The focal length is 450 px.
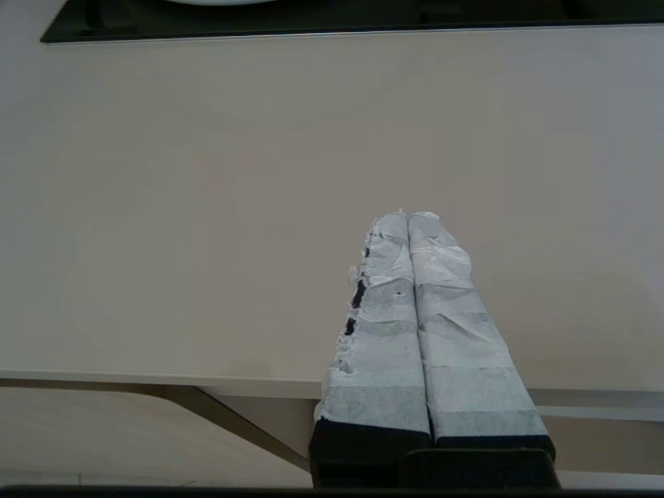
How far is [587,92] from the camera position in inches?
11.67

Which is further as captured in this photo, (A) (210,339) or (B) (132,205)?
(B) (132,205)

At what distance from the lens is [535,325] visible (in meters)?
0.21

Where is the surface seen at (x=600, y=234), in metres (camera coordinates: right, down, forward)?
(0.147, -0.008, 0.233)

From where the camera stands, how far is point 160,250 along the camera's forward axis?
10.47 inches

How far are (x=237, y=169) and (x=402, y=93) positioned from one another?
0.13 m

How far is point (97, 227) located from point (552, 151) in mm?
283

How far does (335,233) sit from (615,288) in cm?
15.0

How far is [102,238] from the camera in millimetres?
277

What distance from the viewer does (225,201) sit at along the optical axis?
0.28 metres

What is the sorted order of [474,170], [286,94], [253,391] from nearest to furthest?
[253,391] → [474,170] → [286,94]

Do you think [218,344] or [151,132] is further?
[151,132]

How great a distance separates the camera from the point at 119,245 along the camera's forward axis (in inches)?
10.73

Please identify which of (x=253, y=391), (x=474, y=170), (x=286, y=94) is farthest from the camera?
(x=286, y=94)

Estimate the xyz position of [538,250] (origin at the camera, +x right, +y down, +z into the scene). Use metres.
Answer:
(0.111, 0.001, 0.233)

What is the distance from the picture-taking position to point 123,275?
26.0 cm

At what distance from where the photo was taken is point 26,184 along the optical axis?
1.024 feet

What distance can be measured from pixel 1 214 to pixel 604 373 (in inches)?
13.98

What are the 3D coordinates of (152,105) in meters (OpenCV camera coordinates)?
(-0.131, -0.106, 0.344)

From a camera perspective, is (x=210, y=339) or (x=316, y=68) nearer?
(x=210, y=339)

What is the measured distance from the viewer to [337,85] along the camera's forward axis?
0.33m

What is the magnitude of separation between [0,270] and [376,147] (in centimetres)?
23.3

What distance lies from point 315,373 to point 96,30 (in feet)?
1.20
